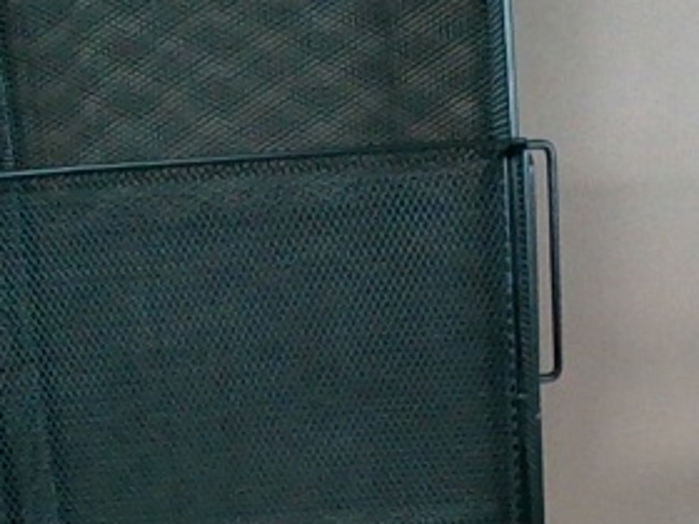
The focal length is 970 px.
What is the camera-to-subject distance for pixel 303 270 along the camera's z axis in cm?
49.5

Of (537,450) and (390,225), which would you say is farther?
(390,225)

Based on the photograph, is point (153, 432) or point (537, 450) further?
point (153, 432)

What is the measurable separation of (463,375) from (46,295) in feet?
0.71

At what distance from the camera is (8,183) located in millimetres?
350

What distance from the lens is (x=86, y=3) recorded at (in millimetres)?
491

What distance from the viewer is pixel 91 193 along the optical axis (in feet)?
1.63

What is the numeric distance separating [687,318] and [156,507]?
0.972 feet

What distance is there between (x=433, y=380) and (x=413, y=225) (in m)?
0.08

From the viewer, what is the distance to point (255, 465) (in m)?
0.50

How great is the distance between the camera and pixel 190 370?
0.50 meters

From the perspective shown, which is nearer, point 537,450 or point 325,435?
point 537,450

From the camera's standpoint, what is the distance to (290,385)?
50.0cm

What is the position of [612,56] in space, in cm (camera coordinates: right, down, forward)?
(13.0, -10.0, 48.2)

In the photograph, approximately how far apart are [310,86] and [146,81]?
82 mm

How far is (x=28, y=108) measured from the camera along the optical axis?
0.50 metres

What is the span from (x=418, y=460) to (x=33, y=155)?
0.25 meters

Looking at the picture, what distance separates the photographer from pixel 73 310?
50.2 centimetres

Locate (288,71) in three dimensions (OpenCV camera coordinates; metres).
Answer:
(-0.030, -0.093, 0.490)

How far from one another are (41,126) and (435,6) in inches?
8.07

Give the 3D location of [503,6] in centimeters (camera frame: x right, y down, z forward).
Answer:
(5.8, -9.6, 37.5)
